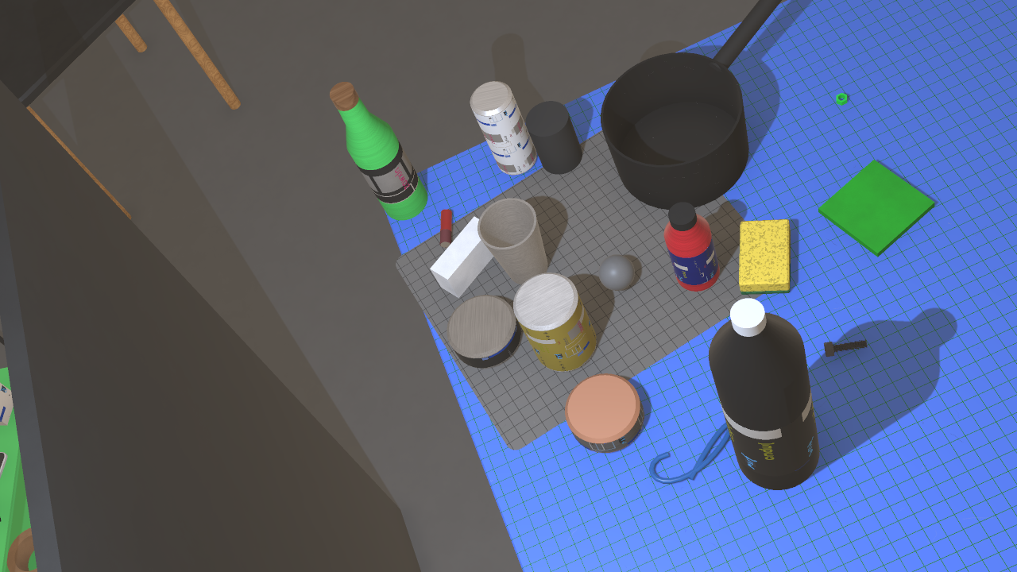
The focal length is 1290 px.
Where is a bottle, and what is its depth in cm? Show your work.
Pixel: (379, 156)
Opposite edges: (355, 162), (396, 138)
Apparent size = √((396 − 355)² + (162 − 138)²) = 48 px
Actual size ≈ 5.8 cm
Distance = focal length × actual size ÷ apparent size = 1290 × 5.8 ÷ 48 = 155.9 cm
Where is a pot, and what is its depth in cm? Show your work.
Pixel: (682, 122)
Opposite edges: (681, 52), (743, 170)
Apparent size = √((743 − 681)² + (170 − 52)²) = 133 px
Actual size ≈ 16.5 cm
Distance = focal length × actual size ÷ apparent size = 1290 × 16.5 ÷ 133 = 160.0 cm
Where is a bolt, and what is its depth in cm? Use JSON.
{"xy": [844, 346], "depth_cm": 141.4}
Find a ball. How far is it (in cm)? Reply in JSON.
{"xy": [616, 272], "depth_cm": 150.3}
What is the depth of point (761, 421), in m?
1.216
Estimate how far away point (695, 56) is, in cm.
156.5
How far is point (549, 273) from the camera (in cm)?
144.3
